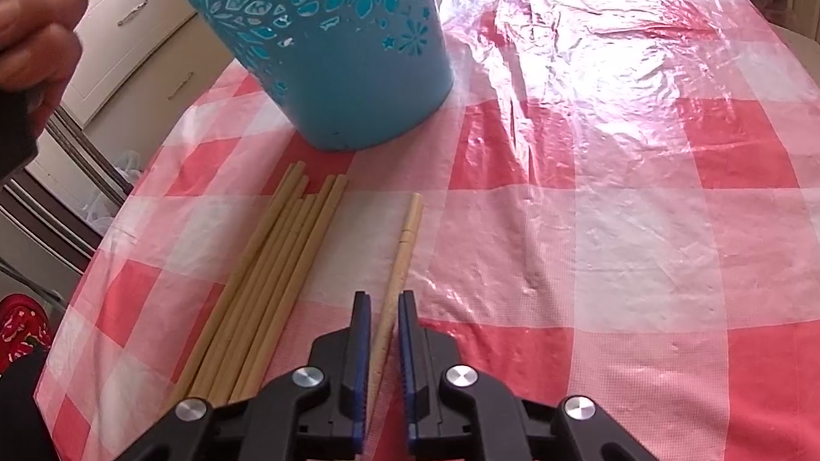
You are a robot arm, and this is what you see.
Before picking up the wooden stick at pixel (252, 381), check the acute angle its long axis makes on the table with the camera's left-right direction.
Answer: 74 degrees
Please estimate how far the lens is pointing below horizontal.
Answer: 51 degrees
